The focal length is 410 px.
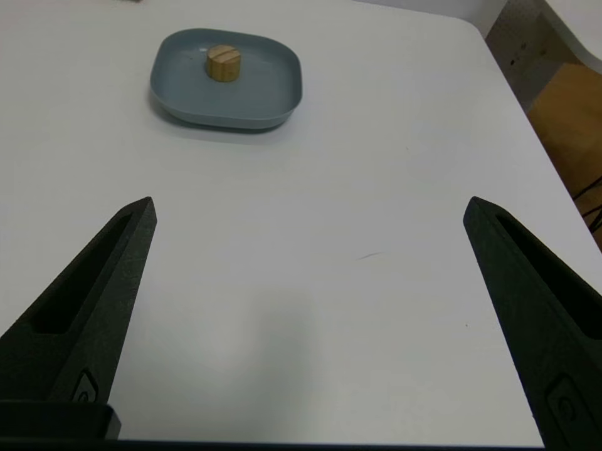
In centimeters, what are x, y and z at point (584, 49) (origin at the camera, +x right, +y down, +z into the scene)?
(41.1, -25.6, 61.8)

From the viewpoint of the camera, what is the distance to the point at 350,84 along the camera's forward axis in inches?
16.92

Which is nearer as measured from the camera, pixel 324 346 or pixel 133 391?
pixel 133 391

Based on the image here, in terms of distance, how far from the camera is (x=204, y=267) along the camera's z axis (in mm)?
268

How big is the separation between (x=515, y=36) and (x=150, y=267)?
98.7 cm

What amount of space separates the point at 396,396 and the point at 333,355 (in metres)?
0.04

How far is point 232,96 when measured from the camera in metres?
0.38

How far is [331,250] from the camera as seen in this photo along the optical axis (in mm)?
297

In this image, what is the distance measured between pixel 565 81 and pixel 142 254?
284.8 cm

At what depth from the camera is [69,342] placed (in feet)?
0.22

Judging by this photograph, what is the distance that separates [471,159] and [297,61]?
19.1 centimetres

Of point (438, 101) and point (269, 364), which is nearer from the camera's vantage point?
point (269, 364)

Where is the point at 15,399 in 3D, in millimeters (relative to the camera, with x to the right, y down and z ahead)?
(-43, 26, 57)

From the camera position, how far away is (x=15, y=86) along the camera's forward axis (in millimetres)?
334

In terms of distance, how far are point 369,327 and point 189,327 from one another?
114 millimetres

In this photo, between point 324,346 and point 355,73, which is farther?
point 355,73

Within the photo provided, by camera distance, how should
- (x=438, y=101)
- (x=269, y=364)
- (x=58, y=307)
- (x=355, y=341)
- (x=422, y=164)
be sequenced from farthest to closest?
(x=438, y=101)
(x=422, y=164)
(x=355, y=341)
(x=269, y=364)
(x=58, y=307)

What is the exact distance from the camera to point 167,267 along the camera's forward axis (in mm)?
263

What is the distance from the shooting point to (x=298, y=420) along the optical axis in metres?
0.22

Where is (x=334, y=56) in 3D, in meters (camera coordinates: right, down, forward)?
(0.037, -0.189, 0.459)

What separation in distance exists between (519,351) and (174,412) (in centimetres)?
18.2

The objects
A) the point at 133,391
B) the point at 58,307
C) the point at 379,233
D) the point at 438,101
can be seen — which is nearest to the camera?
the point at 58,307

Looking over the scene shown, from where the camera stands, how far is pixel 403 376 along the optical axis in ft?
0.82
